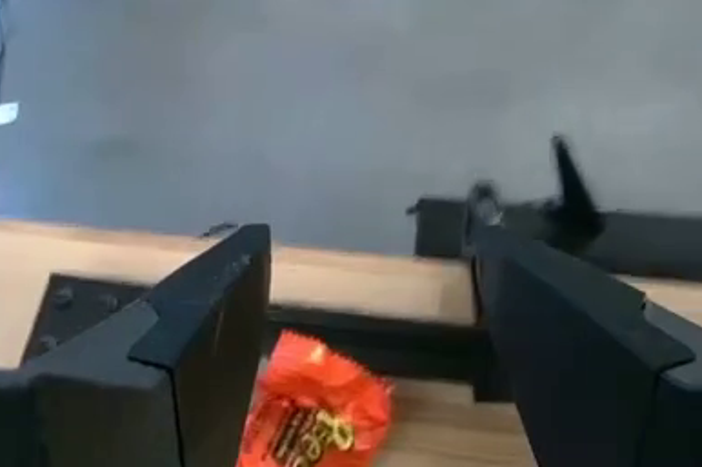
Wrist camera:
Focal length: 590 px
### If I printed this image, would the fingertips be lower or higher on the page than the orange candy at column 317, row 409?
higher

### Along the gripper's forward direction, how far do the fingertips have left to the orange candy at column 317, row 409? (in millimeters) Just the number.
82

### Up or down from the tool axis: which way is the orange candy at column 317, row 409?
down

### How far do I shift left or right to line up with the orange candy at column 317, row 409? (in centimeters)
left by 1.5

